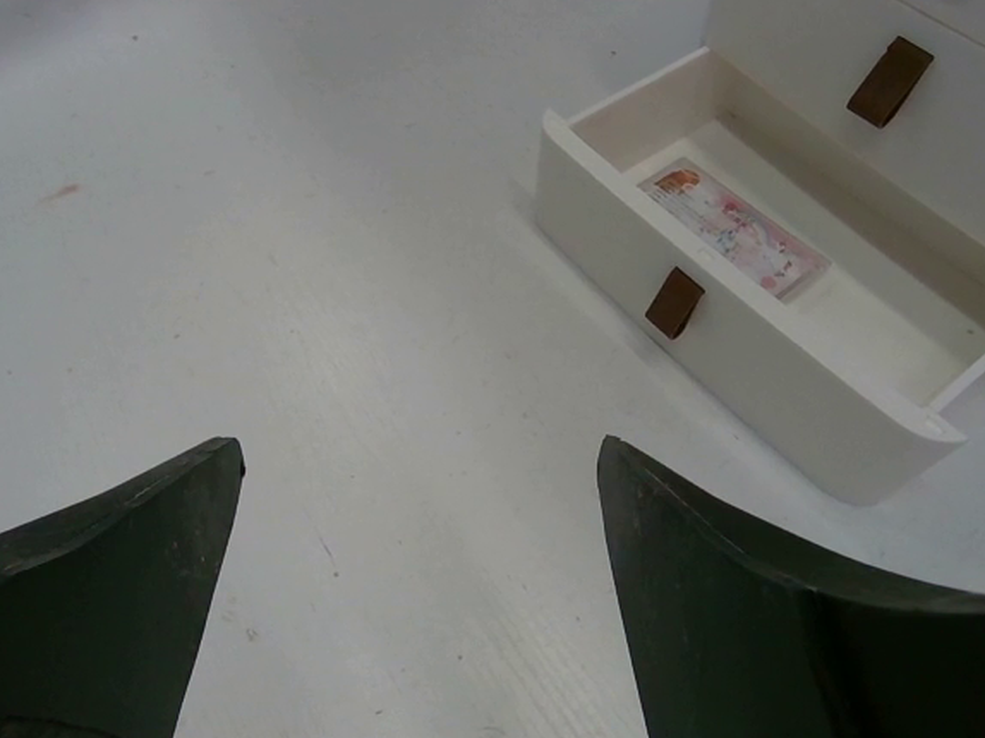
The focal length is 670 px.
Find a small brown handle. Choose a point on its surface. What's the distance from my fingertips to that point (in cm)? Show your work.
Where the fingertips would meet: at (418, 457), depth ≈ 14.9 cm
Small brown handle: at (886, 88), depth ≈ 32.2 cm
Ahead = object depth − fingertip depth = 32.2 − 14.9 = 17.3 cm
Right of the fingertips ≈ 21.9 cm
Down from the fingertips ≈ -15.9 cm
Total distance = √(ahead² + right² + down²) = √(17.3² + 21.9² + (-15.9)²) = 32.1 cm
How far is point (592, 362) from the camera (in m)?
0.389
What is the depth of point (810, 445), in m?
0.334
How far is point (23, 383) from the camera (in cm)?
40.1
